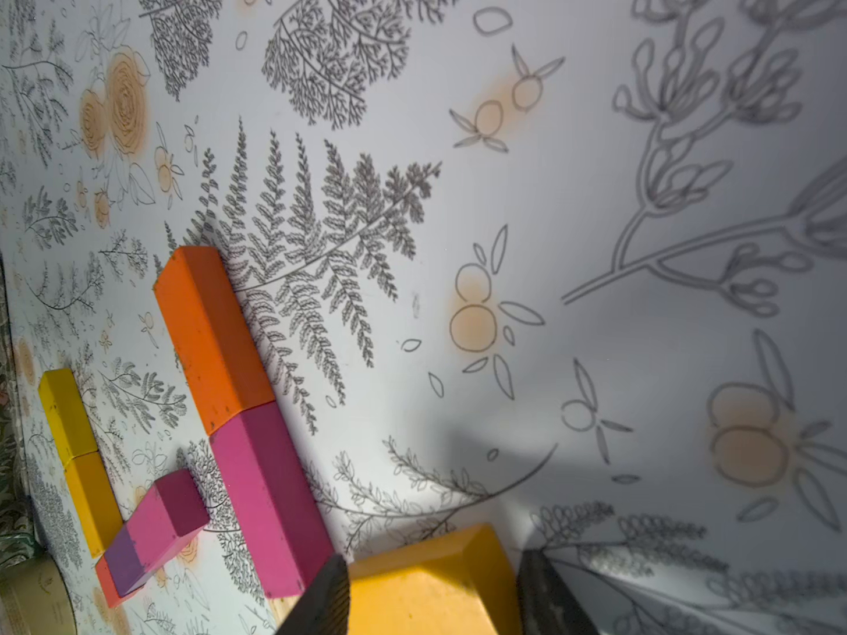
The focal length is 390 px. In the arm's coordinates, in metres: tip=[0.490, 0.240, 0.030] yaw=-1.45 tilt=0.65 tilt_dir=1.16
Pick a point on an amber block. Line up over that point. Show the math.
Amber block: at (429, 617)
Spot straight below the gripper: (432, 575)
Offset right in the picture: about -0.001 m
Offset up in the picture: about -0.012 m
Picture right, in the arm's axes = (cos(yaw), sin(yaw)) = (cos(-1.45), sin(-1.45)) = (0.121, -0.993)
Picture up, in the arm's axes = (-sin(yaw), cos(yaw)) = (0.993, 0.121)
Move = offset right * picture right + offset up * picture up = -0.001 * (0.121, -0.993) + (-0.012) * (0.993, 0.121) = (-0.012, 0.000) m
Goal = tip + move = (0.490, 0.240) + (-0.012, 0.000) = (0.478, 0.240) m
Length of the move = sqrt((-0.012)^2 + 0.000^2) = 0.012 m
Lined up before moving (within 0.02 m)? 0.012 < 0.02, so yes
